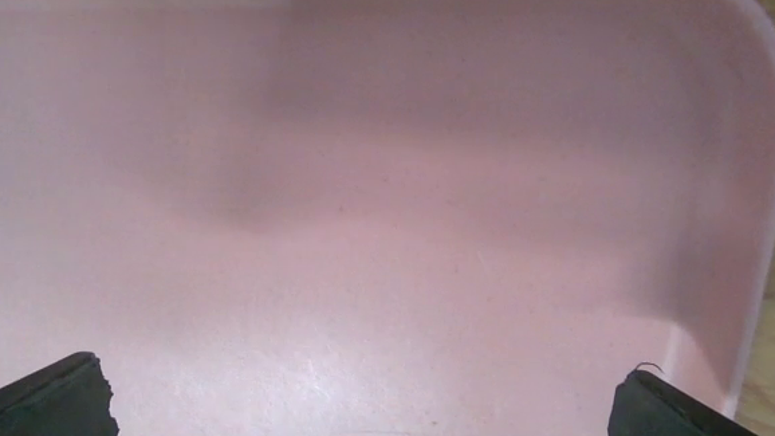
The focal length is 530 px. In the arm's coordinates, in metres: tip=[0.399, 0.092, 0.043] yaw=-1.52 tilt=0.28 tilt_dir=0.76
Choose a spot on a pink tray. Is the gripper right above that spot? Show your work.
Pink tray: at (365, 208)
Where the gripper would land: (388, 323)
Gap right in the image: about -0.007 m
Gap up in the image: about 0.027 m
Image right, in the arm's axes = (cos(yaw), sin(yaw)) = (cos(-1.52), sin(-1.52)) = (0.051, -0.999)
Image up, in the arm's axes = (-sin(yaw), cos(yaw)) = (0.999, 0.051)
Move = gap right * image right + gap up * image up = -0.007 * (0.051, -0.999) + 0.027 * (0.999, 0.051) = (0.027, 0.008) m
Target = tip + move = (0.399, 0.092) + (0.027, 0.008) = (0.426, 0.100) m
Length of the move = sqrt(0.027^2 + 0.008^2) = 0.028 m
Lined up (within 0.02 m)? 0.028 >= 0.02, so no
